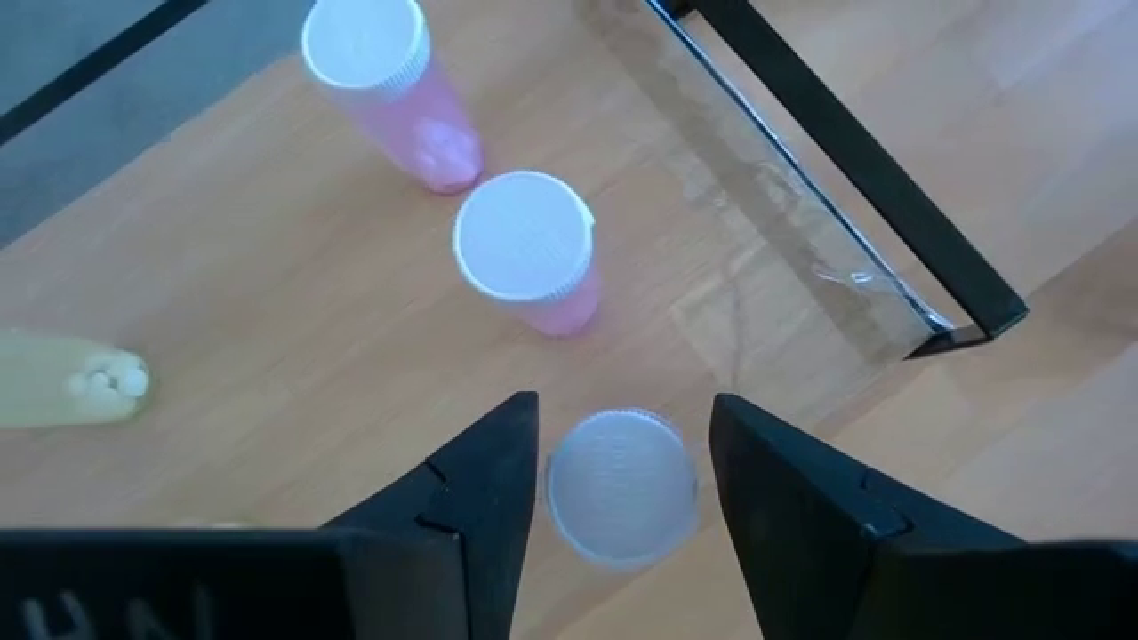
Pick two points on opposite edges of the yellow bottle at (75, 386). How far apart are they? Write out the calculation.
True size ≈ 2.4 cm
Edge pixels: (75, 338), (75, 423)
Size in pixels = 423 - 338 = 85 px
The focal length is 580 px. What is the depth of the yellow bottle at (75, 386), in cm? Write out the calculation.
Distance from the camera = focal length × true size / size in pixels = 580 × 2.4 / 85 = 16.4 cm
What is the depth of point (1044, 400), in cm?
28.7
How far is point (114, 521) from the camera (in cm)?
17.2
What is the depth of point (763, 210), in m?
0.17
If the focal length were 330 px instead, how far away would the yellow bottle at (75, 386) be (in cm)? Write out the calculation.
Distance from the camera = focal length × true size / size in pixels = 330 × 2.4 / 85 = 9.3 cm
